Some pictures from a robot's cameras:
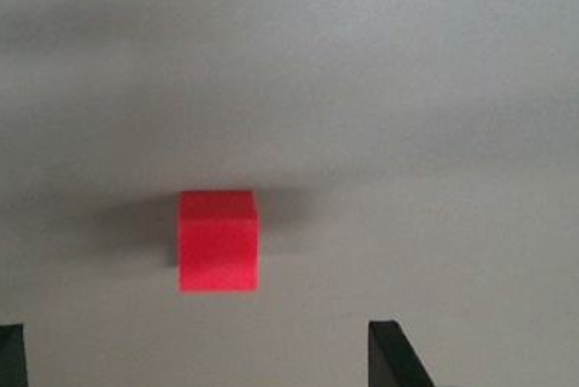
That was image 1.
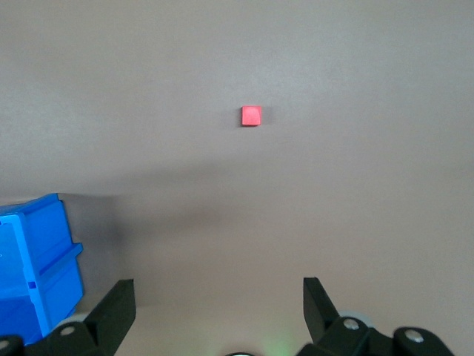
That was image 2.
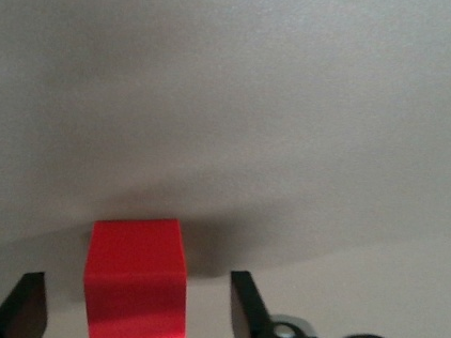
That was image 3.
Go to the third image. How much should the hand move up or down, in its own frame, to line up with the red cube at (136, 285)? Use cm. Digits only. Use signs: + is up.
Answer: +1.2
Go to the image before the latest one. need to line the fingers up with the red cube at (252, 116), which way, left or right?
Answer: right
